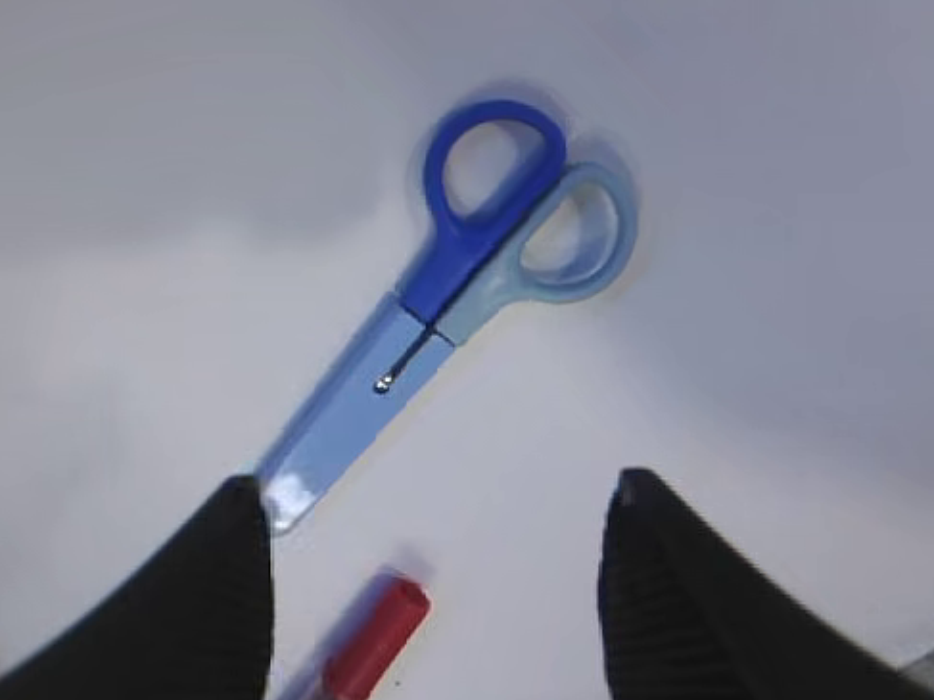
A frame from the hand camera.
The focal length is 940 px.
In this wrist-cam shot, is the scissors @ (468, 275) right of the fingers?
yes
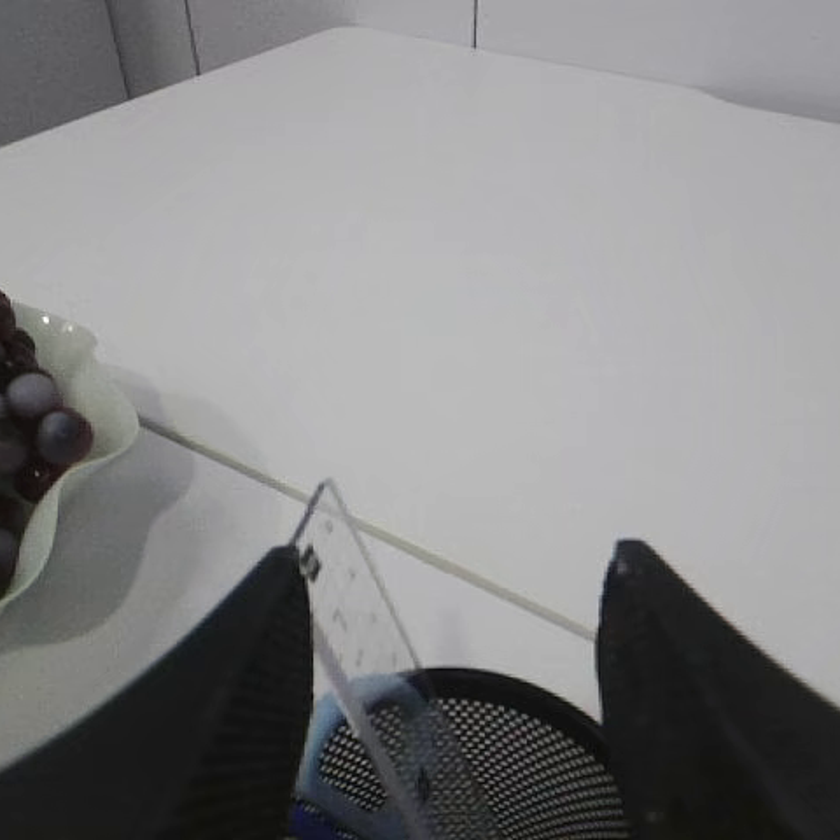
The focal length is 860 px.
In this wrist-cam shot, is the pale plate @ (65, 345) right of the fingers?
no
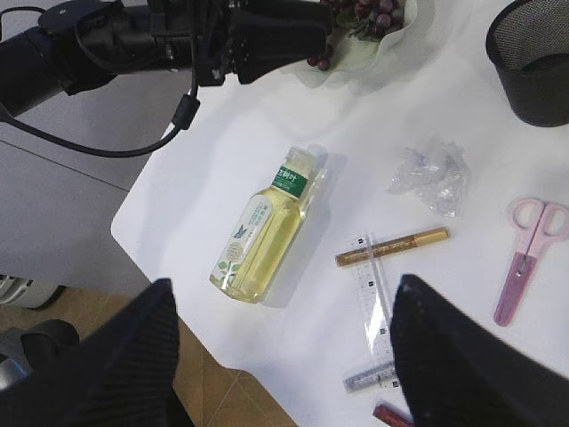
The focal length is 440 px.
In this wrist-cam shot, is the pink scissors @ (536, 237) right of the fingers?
yes
